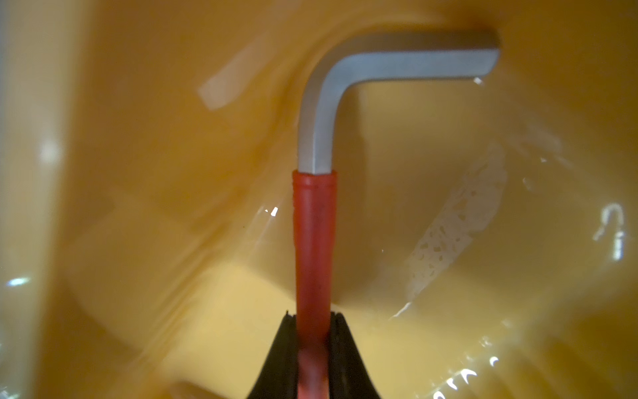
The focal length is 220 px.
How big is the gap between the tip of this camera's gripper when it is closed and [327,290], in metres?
0.030

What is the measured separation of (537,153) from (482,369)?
0.103 metres

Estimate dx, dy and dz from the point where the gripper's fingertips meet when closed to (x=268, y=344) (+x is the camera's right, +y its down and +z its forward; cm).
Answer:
(-2.5, 2.2, 2.4)

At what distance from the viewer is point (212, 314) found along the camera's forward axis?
11.3 cm

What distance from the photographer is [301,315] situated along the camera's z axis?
3.05 inches

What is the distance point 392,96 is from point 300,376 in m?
0.080

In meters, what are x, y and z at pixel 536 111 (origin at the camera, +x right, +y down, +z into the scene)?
(0.066, -0.024, 0.066)

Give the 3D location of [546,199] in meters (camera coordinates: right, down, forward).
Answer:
(0.081, 0.000, 0.077)

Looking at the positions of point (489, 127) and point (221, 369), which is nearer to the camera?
point (489, 127)

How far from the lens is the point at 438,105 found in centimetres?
6.8

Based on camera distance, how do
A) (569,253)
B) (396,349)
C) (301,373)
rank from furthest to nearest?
(396,349) > (569,253) > (301,373)

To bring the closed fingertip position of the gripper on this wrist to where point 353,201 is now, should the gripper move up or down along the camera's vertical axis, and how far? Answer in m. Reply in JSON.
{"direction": "up", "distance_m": 0.049}

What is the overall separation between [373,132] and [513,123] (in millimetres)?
42

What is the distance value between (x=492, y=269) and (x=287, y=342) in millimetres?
86

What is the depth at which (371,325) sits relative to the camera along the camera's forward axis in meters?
0.111

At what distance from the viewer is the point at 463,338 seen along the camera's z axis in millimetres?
107

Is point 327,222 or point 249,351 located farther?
point 249,351

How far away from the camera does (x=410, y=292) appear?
0.332 feet

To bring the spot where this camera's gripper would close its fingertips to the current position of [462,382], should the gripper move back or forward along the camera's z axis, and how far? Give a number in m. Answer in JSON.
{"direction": "forward", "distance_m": 0.023}

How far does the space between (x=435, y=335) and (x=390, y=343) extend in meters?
0.022

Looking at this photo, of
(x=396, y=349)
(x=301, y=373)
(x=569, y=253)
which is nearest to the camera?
(x=301, y=373)

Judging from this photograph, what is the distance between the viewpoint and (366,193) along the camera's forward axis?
0.082 metres

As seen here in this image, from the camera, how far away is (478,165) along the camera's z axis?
0.075m

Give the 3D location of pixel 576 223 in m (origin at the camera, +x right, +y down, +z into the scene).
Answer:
(0.095, 0.009, 0.081)

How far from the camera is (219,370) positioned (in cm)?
12.9

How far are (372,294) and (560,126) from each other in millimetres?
86
